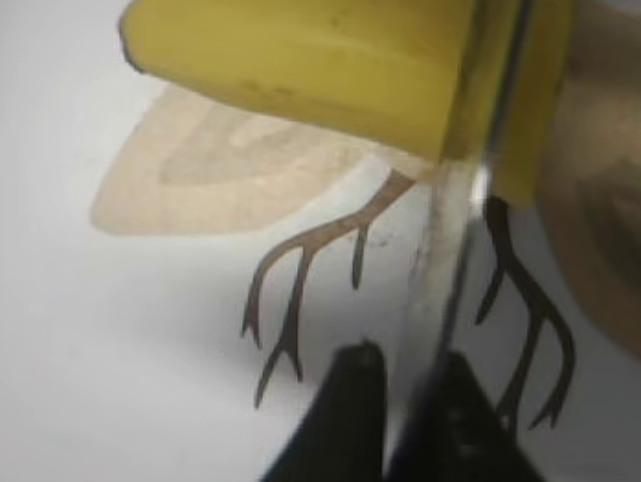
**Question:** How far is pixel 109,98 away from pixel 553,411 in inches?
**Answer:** 4.3

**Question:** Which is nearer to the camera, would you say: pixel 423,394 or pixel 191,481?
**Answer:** pixel 423,394

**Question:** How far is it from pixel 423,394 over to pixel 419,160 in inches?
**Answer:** 3.2

